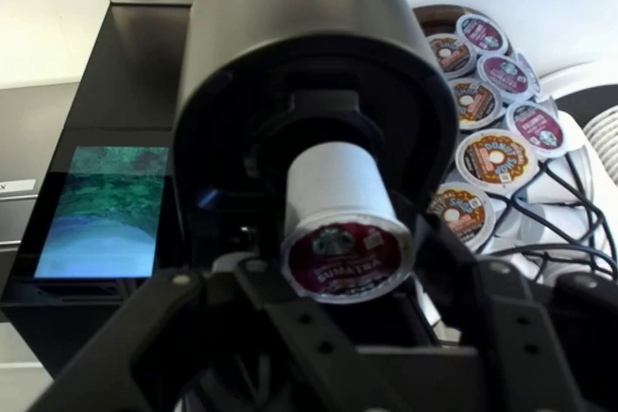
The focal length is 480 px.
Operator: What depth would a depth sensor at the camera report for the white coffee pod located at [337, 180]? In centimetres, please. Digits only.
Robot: 16.1
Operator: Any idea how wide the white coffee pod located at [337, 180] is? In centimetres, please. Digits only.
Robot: 3.8
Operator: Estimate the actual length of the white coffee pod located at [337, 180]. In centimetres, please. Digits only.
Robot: 5.8
